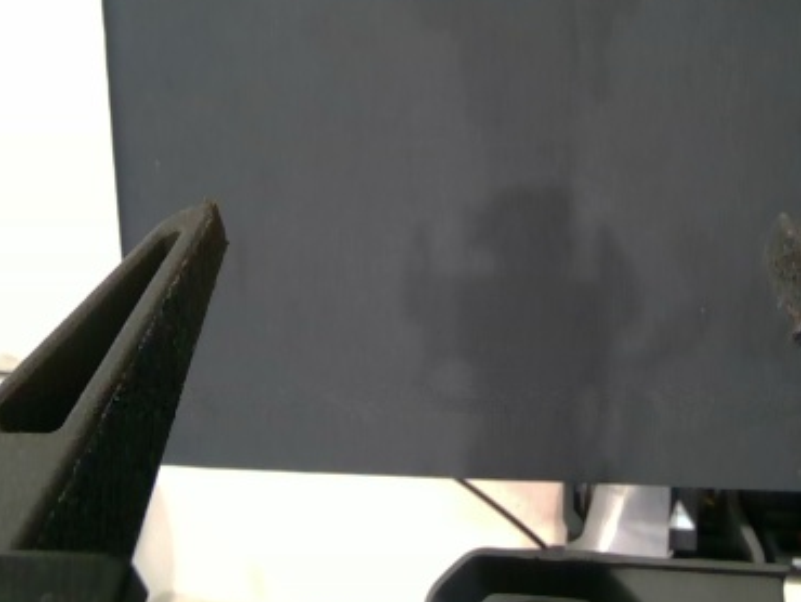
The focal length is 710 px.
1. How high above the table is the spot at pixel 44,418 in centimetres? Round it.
About 36 cm
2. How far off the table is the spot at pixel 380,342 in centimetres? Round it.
About 0 cm
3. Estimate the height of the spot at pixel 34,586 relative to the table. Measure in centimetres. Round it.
About 38 cm
